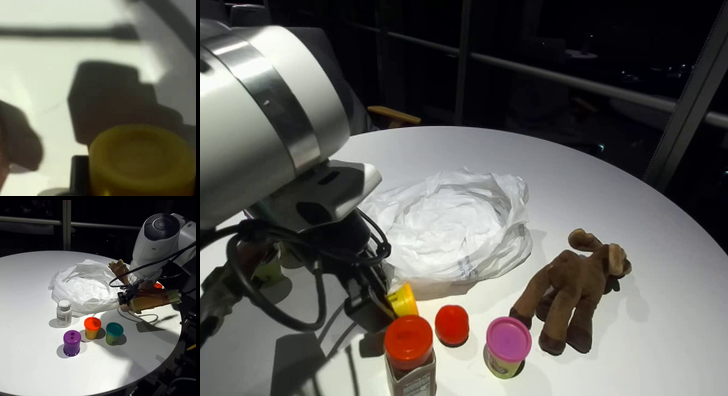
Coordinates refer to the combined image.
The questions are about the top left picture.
### If you stretched a string from the spot at <85, 22> straight to the yellow cup seen at <146, 160>, how long would it be, in cm? Tell me briefly.
I get 5.5 cm.

### If I'm looking through this camera, how far away is the yellow cup seen at <146, 160>, in cm? Tell me briefly.
Its depth is about 14.3 cm.

### Report the depth value at the spot at <85, 22>. Answer in cm. Tell me briefly.
Around 14.3 cm.

### Looking at this photo, what's the depth of the spot at <74, 25>, in cm? Tell me briefly.
14.4 cm or so.

